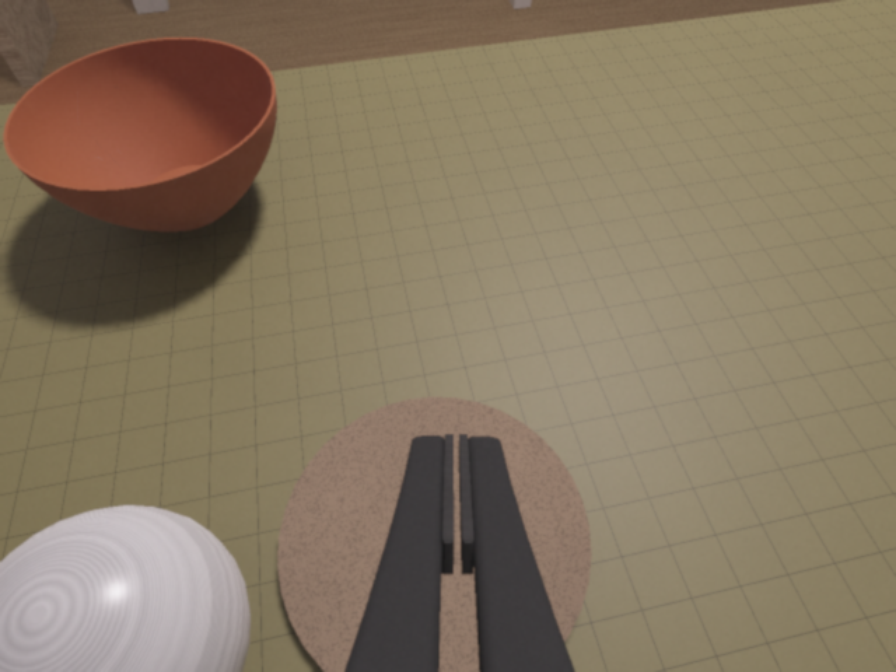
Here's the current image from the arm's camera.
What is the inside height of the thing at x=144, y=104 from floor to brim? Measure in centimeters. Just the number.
5.1
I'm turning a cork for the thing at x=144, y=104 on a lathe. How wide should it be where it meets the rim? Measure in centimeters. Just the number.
10.9
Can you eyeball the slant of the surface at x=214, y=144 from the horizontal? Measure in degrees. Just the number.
47
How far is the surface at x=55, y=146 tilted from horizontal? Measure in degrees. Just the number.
64
